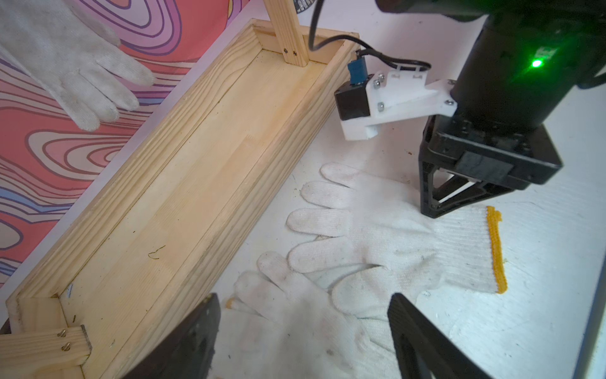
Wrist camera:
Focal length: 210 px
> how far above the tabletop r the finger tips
14.3 centimetres
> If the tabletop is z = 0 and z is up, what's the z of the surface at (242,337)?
0.0 centimetres
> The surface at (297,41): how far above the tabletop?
4.8 centimetres
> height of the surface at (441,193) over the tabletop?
3.1 centimetres
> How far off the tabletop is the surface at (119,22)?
12.3 centimetres
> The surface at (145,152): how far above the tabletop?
4.5 centimetres
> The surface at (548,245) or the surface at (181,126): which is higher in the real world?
The surface at (181,126)
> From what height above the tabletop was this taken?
24.6 centimetres
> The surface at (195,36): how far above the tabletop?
2.1 centimetres
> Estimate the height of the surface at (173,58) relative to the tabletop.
2.4 centimetres
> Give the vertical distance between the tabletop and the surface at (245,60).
1.9 centimetres
